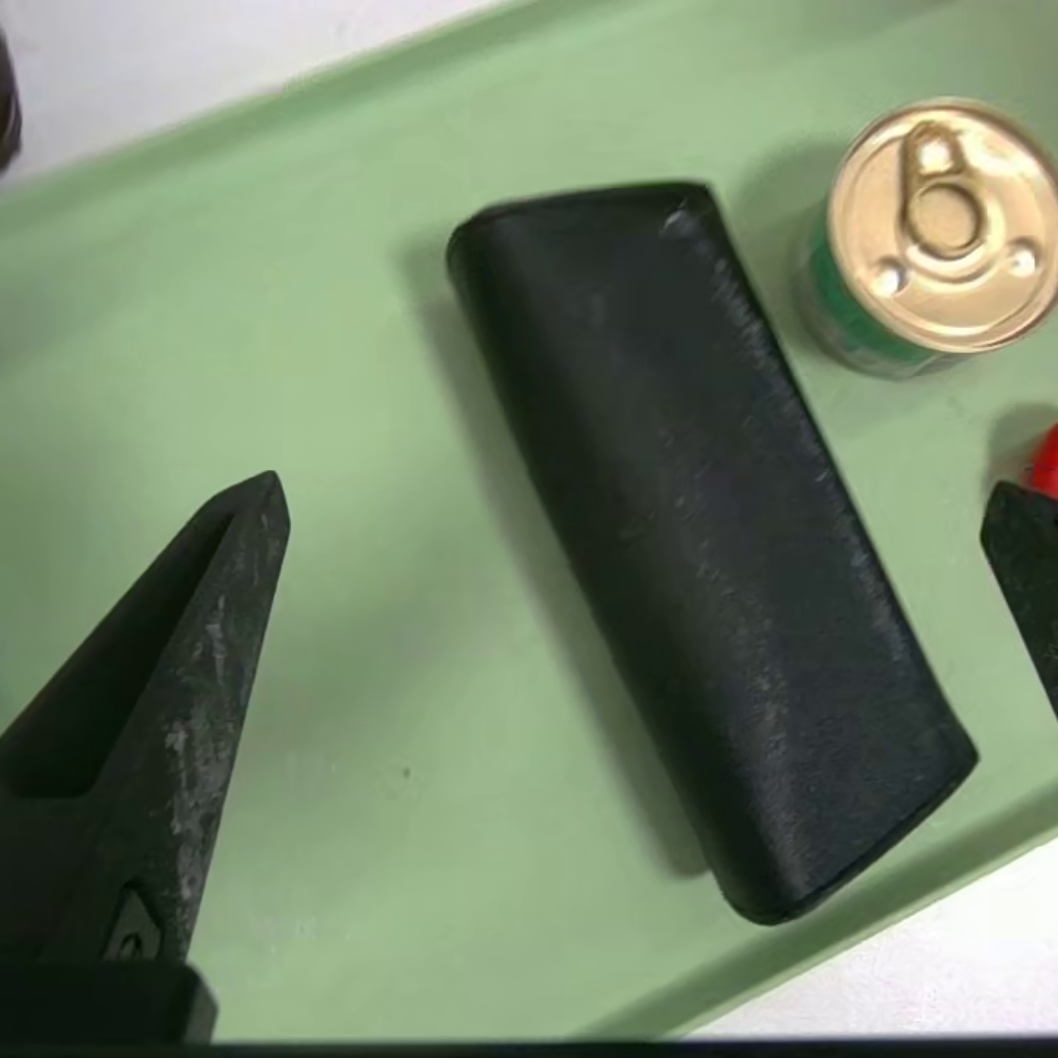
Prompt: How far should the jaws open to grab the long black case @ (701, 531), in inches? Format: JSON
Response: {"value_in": 2.7}

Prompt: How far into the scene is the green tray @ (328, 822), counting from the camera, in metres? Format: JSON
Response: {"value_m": 0.243}

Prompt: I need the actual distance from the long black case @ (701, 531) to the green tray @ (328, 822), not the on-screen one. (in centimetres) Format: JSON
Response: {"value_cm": 12.1}

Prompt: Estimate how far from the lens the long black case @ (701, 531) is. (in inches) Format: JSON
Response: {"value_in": 8.7}

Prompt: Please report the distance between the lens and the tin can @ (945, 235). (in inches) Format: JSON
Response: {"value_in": 9.4}

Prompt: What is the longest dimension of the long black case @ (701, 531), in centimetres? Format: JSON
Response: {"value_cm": 17.4}

